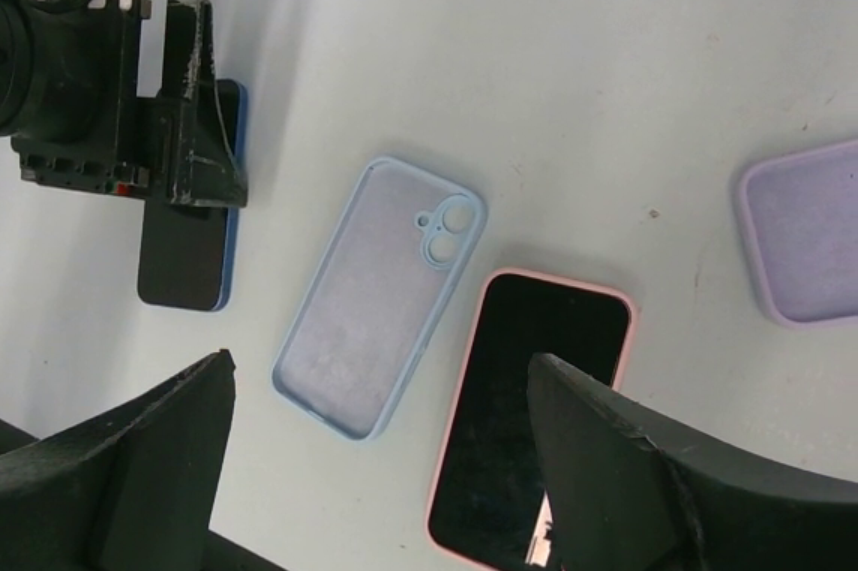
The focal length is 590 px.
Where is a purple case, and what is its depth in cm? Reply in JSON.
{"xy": [800, 197], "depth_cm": 25.6}
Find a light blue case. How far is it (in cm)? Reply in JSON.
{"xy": [410, 227], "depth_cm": 32.8}
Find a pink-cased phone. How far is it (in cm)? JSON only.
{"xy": [539, 552], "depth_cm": 28.2}
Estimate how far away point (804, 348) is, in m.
0.256
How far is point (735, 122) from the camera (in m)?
0.271
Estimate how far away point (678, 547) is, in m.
0.074
